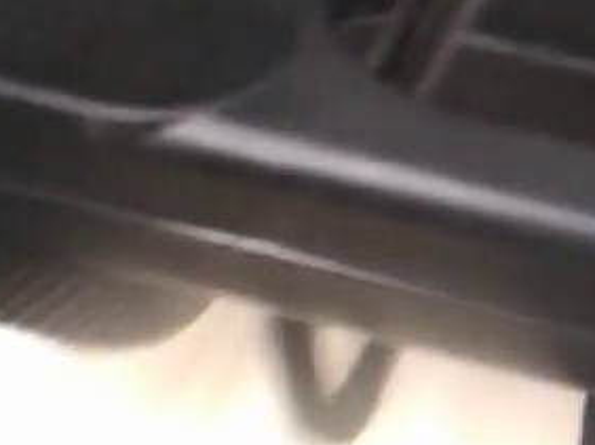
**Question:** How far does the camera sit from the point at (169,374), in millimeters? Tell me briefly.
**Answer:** It's about 233 mm away.

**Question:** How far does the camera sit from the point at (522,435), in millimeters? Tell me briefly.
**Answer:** It's about 236 mm away.

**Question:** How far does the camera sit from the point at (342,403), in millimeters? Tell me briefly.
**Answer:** It's about 234 mm away.

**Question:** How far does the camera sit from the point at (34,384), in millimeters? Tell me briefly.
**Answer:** It's about 231 mm away.

